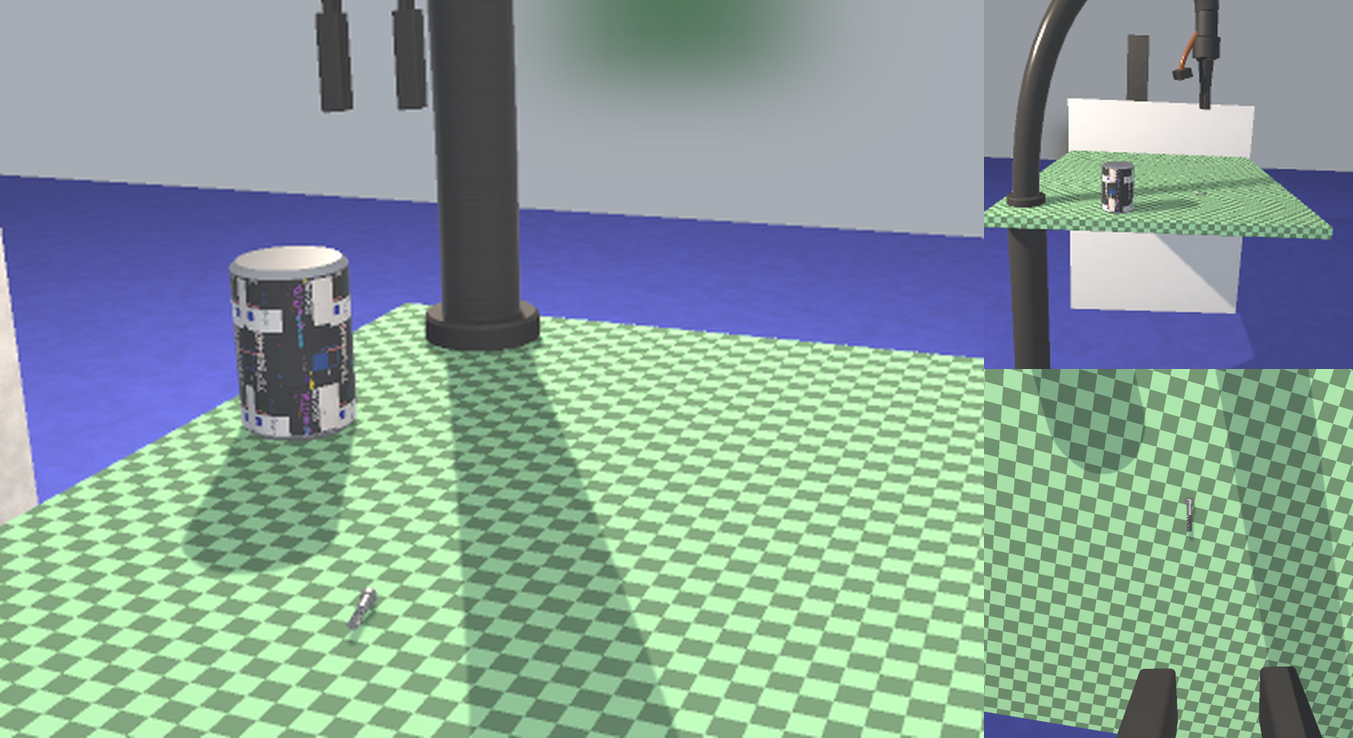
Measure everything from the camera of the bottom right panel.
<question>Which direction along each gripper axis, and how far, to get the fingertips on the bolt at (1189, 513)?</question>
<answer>24 millimeters left, 15 millimeters up and 226 millimeters forward in the hand's frame.</answer>
